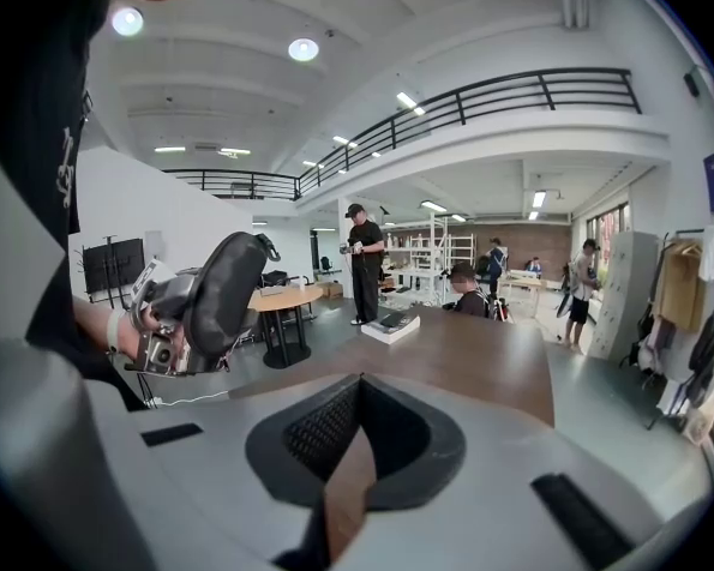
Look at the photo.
depth offset the surface at (321, 301) relative to the surface at (358, 188): 0.73 m.
farther from camera (the surface at (393, 210) vs the surface at (303, 343)): The surface at (393, 210).
direct distance the surface at (321, 301)–the surface at (429, 162): 3.49 m.
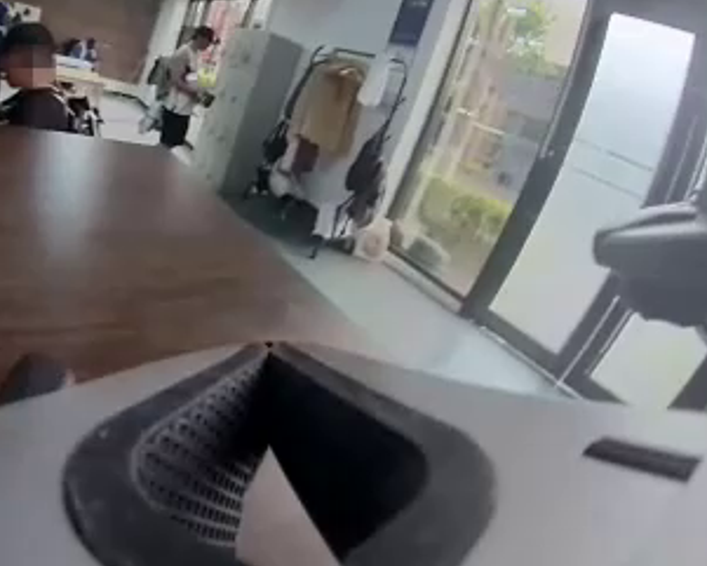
depth offset the surface at (325, 50) relative to the surface at (550, 158): 0.41 m.
farther from camera (the surface at (311, 240) vs the surface at (233, 228)): The surface at (311, 240).
direct distance the surface at (233, 228)–the surface at (252, 151): 2.86 m.
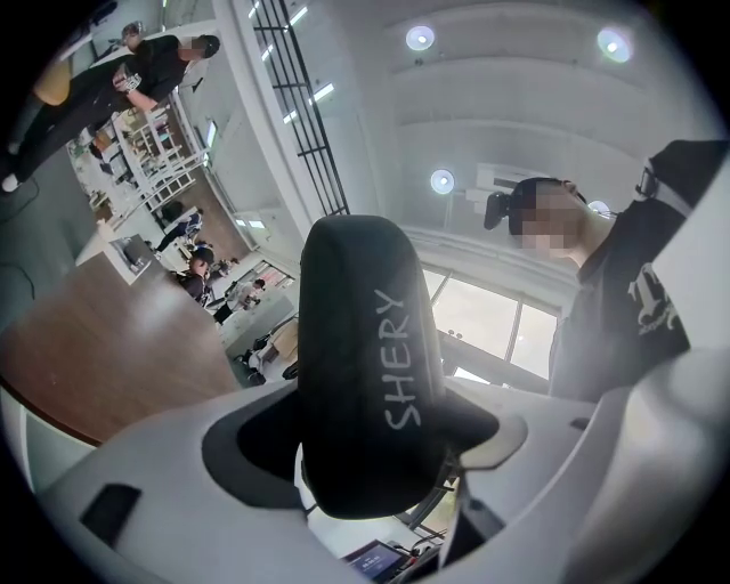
depth offset the surface at (230, 186) relative to the surface at (331, 213): 0.97 m.
farther from camera (the surface at (249, 309) vs the surface at (428, 244)): The surface at (428, 244).
direct distance the surface at (428, 244)–the surface at (446, 368): 2.96 m.
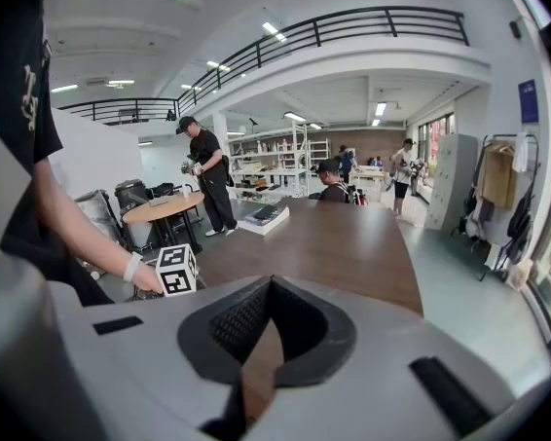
depth offset the surface at (261, 80) relative to the surface at (382, 250): 1.55 m.
farther from camera (the surface at (353, 221) vs the surface at (349, 99)): The surface at (349, 99).
direct distance the surface at (225, 215)–the surface at (261, 80): 2.65 m.
